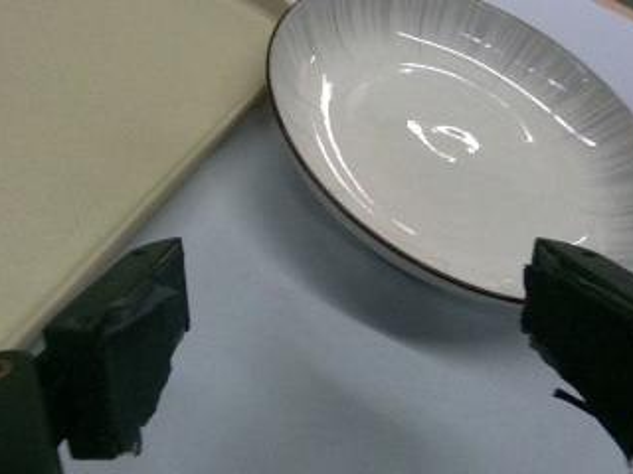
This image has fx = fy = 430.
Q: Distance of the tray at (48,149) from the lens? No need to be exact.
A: About 15 cm
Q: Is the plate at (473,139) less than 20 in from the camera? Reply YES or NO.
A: YES
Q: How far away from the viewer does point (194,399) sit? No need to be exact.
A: About 12 cm
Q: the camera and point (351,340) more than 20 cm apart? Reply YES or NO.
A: NO
